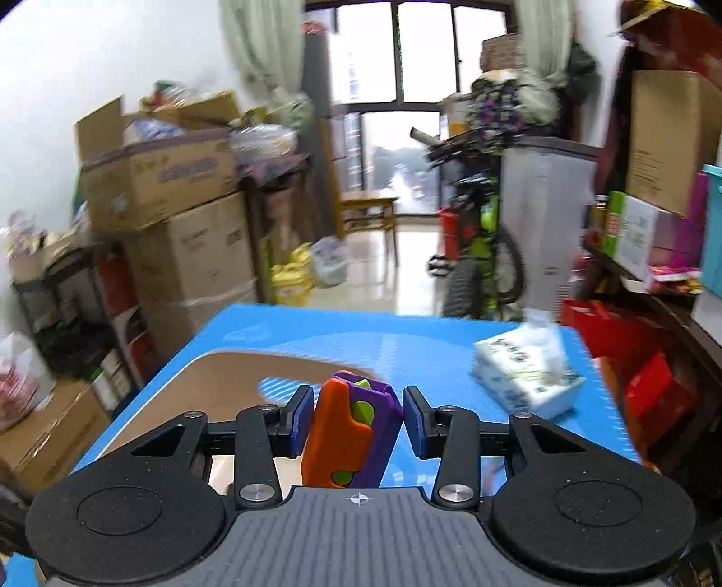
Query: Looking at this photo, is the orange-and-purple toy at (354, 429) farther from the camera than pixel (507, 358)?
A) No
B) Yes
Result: A
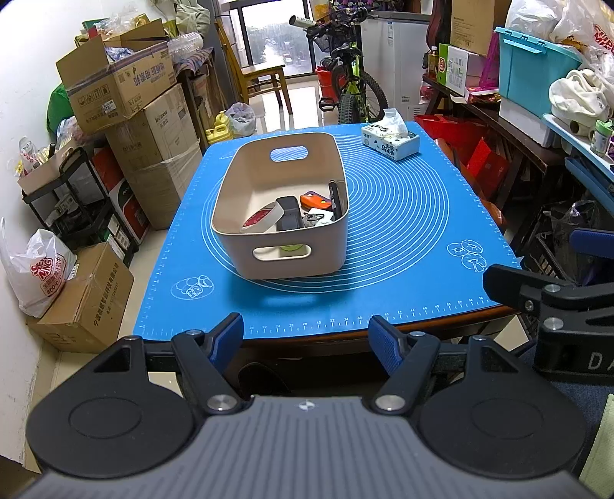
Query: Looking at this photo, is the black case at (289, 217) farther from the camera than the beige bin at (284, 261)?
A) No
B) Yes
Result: B
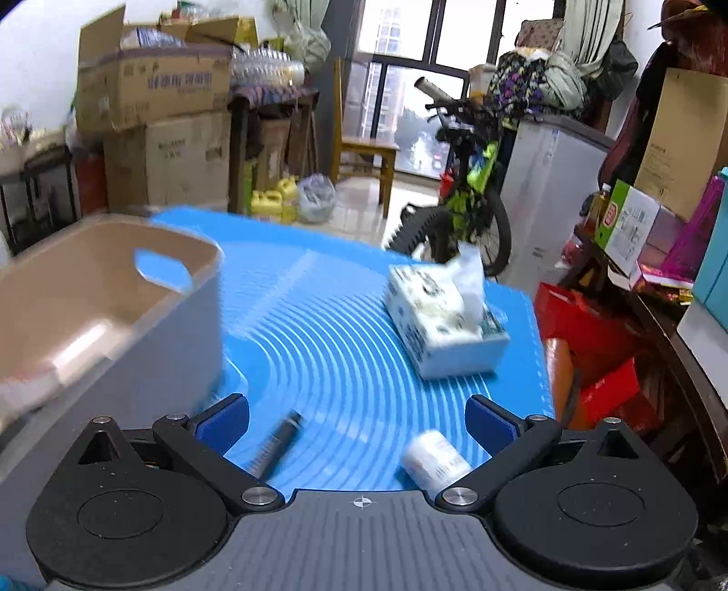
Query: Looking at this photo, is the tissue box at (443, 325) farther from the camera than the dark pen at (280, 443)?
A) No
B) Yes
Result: B
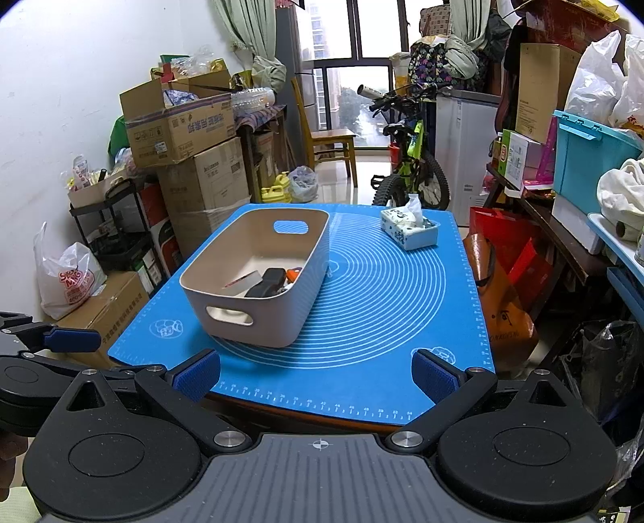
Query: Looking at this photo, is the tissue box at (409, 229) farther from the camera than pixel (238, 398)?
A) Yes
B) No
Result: A
